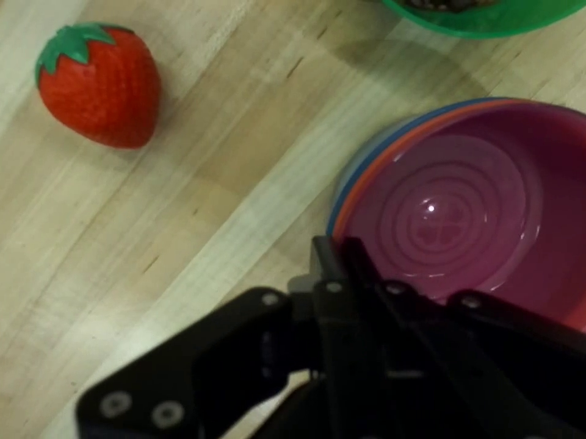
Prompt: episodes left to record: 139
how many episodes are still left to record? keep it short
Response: 139 episodes

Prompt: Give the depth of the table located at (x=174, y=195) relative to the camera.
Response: 21.6cm

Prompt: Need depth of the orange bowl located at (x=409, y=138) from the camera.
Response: 16.7cm

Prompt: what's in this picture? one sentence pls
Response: A black gripper is at a stack of colorful bowls on a light wood surface, with a toy-like strawberry to the left and part of a green container at the top.

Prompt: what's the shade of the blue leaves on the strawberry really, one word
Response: Green

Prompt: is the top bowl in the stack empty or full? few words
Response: Empty

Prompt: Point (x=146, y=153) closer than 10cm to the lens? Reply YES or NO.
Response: NO

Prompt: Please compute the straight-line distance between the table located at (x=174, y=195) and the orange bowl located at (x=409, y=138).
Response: 11.3cm

